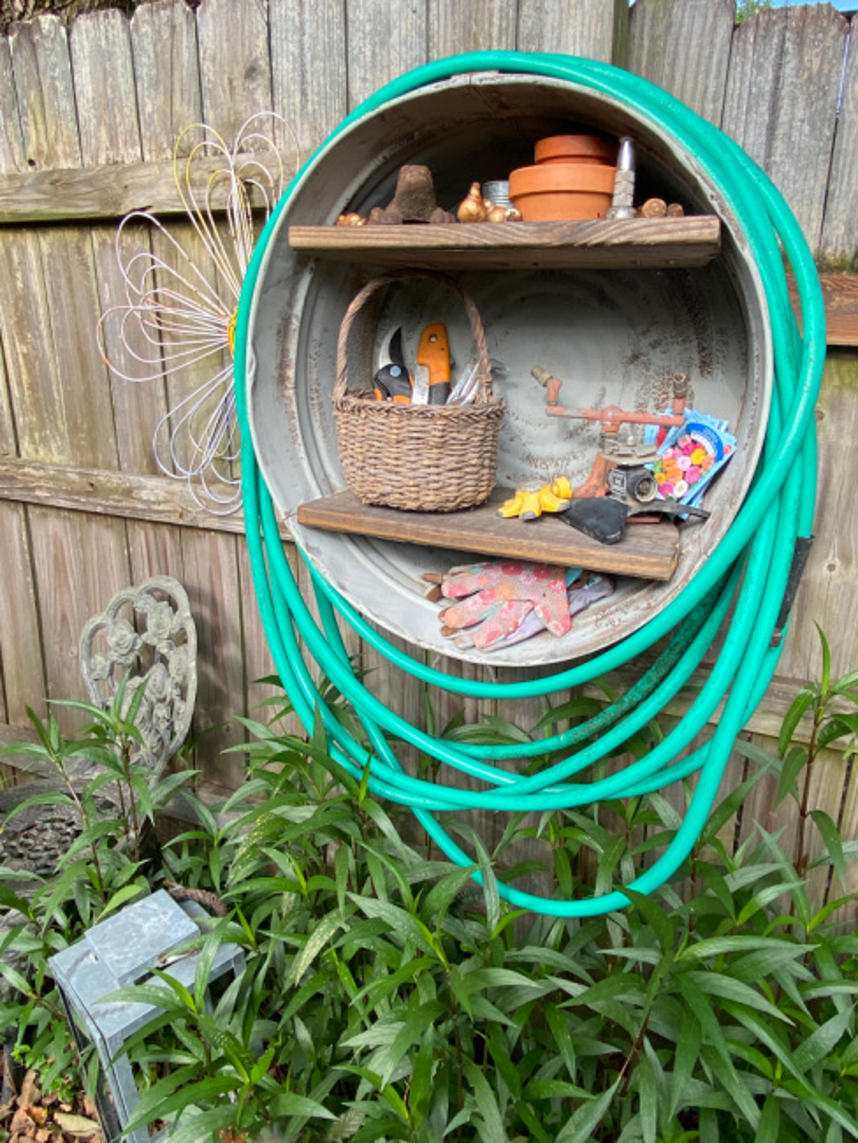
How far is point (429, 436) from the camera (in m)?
1.21
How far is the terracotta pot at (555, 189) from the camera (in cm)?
105.7
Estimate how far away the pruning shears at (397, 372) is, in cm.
135.7
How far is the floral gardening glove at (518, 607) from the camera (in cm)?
122.3
